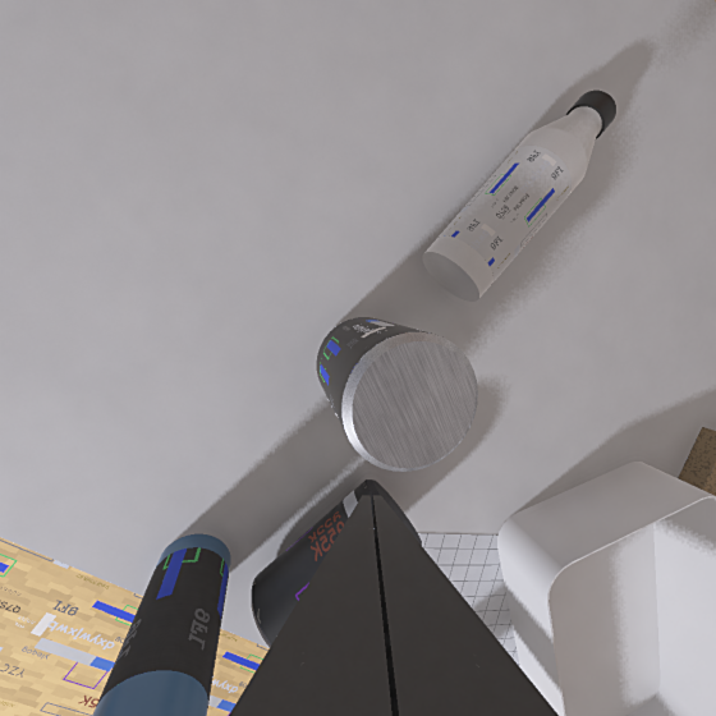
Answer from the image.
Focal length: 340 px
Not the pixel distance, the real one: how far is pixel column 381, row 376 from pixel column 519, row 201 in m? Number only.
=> 0.161
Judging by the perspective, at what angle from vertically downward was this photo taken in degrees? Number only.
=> 18
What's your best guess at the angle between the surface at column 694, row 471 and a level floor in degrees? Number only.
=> 90
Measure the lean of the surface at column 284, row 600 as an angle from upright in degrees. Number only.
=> 42
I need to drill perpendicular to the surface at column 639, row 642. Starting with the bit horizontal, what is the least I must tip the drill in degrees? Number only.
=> 90
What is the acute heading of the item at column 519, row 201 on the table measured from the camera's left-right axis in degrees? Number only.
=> 47
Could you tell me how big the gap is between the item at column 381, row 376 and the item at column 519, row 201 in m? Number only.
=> 0.053
